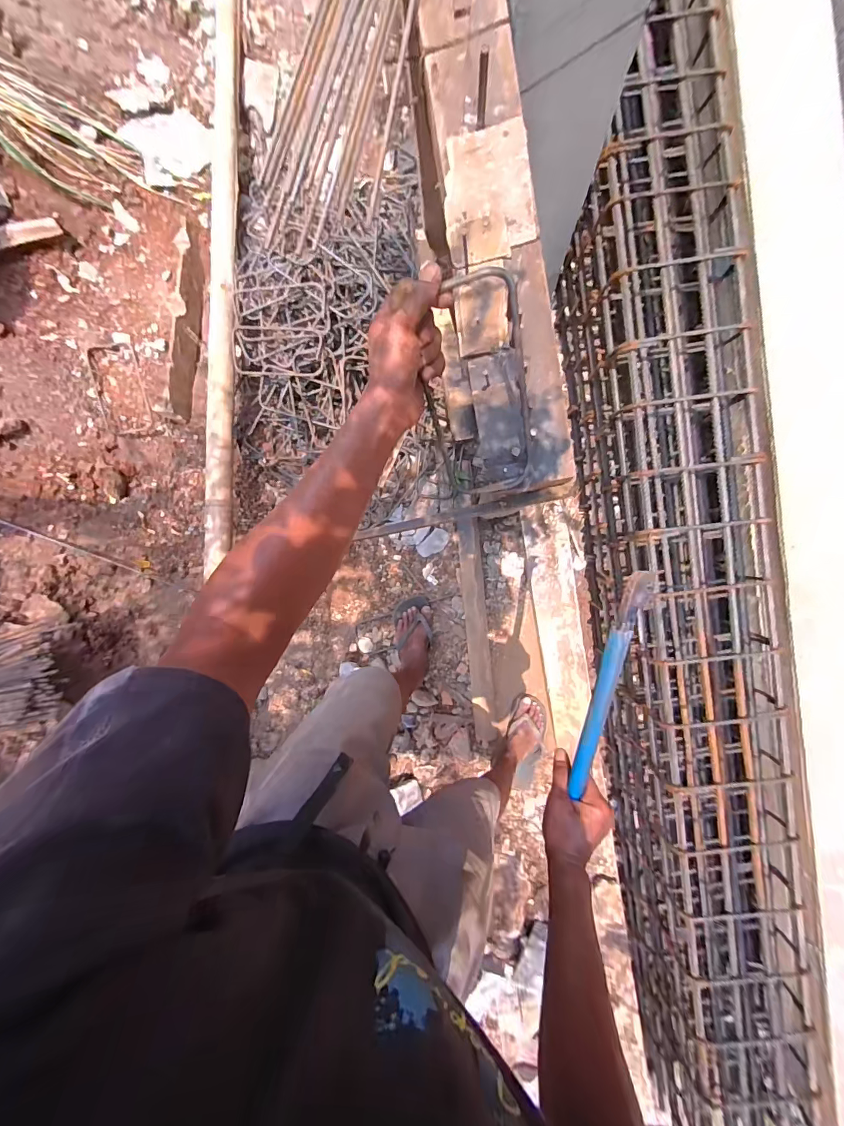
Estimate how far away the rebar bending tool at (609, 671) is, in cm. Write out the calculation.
Edge pixels: (646, 572), (573, 799)
Physical size across the view ≈ 28.7 cm
Size in pixels = sqrt((646 - 573)^2 + (799 - 572)^2) = 238 px
Focal length ≈ 420 px
Depth = focal length * physical size / size in pixels = 420 * 28.7 / 238 = 50.6 cm
